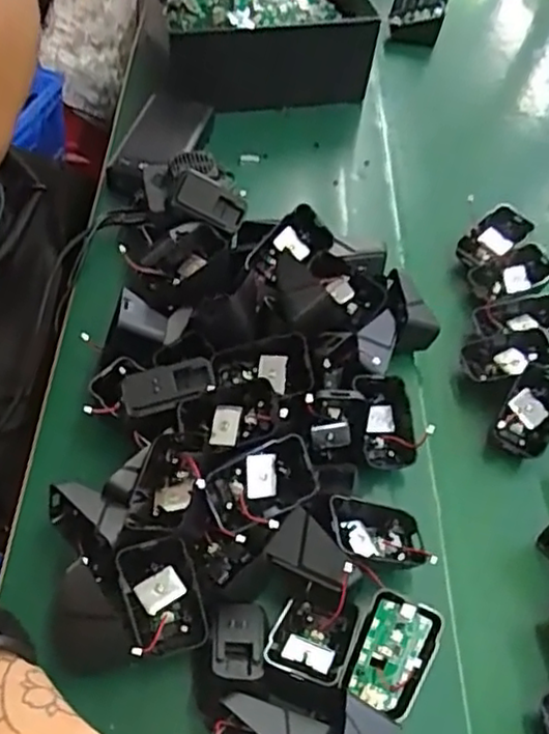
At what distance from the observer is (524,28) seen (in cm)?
135.4

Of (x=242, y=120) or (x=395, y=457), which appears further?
(x=242, y=120)

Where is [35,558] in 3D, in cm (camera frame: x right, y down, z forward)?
(-16.3, 13.0, 43.8)

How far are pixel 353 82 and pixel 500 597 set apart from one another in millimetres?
634

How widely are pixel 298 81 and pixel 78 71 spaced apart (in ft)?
2.06

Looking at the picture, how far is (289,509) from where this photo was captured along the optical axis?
0.43 m

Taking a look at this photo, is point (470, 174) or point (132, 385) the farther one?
point (470, 174)

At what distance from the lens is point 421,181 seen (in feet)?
3.70

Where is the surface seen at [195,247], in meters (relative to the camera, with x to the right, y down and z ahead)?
(-0.065, -0.089, 0.564)

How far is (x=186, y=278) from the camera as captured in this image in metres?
0.56

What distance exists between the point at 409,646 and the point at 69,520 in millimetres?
236

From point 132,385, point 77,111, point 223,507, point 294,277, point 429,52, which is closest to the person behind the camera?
point 223,507

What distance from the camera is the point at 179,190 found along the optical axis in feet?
2.07

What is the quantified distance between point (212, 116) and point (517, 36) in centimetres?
80.2

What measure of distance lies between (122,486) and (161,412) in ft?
0.22

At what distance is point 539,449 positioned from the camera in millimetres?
539

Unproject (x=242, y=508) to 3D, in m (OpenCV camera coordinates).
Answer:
(-0.021, 0.091, 0.426)

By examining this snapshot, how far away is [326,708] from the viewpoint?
0.35m

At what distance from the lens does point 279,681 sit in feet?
1.17

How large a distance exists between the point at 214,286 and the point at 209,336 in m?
0.05

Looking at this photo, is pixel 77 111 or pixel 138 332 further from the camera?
pixel 77 111

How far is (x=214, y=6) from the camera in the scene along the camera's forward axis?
0.87 meters

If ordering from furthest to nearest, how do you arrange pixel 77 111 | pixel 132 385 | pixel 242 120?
pixel 77 111 → pixel 242 120 → pixel 132 385
